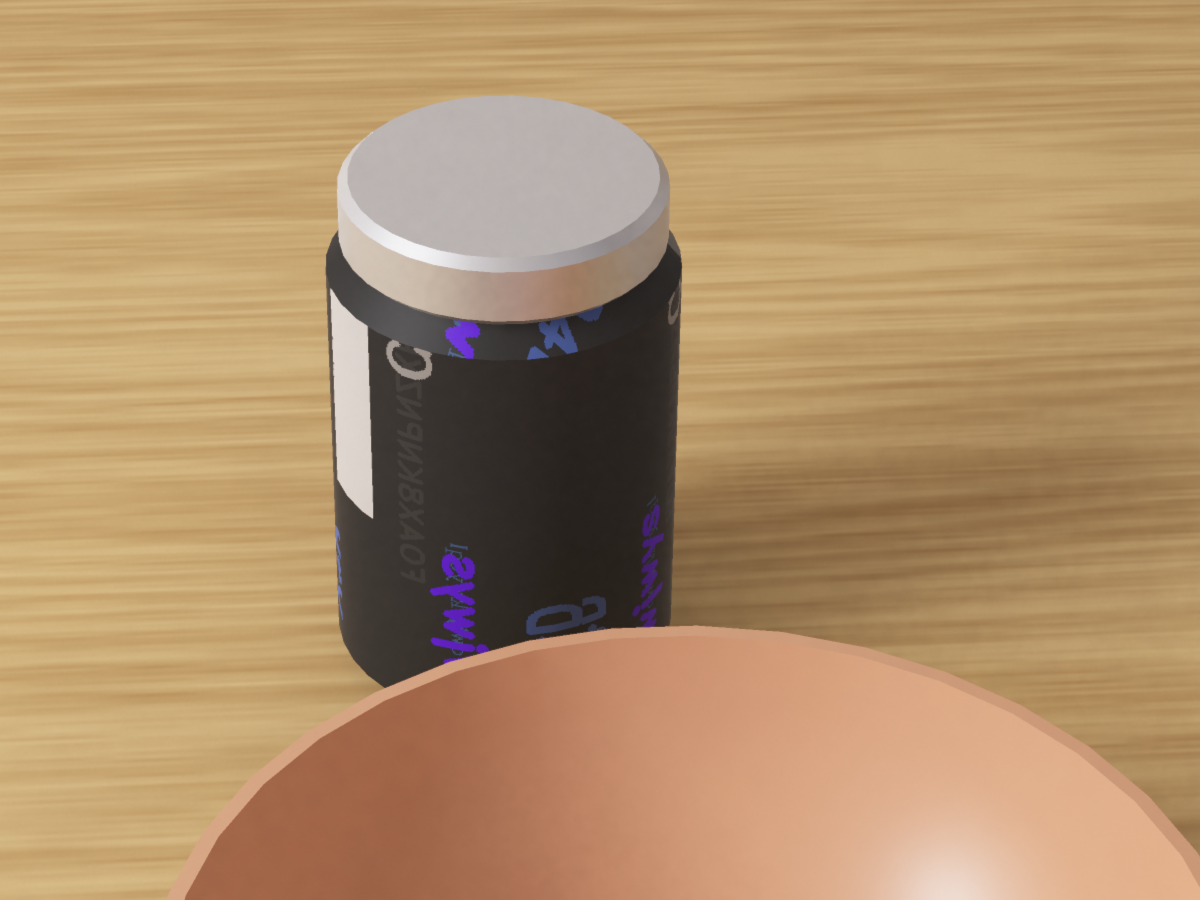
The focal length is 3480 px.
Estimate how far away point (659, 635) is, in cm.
65.4
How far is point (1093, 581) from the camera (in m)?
0.762
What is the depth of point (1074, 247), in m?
0.874
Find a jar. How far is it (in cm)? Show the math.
Location: (501, 382)
Opposite edges: (330, 395), (677, 382)
Span in the image = √((677 − 330)² + (395 − 382)²) = 347 px
Actual span ≈ 6.9 cm
Depth = focal length × actual span / span in the image = 3480 × 6.9 / 347 = 69.2 cm
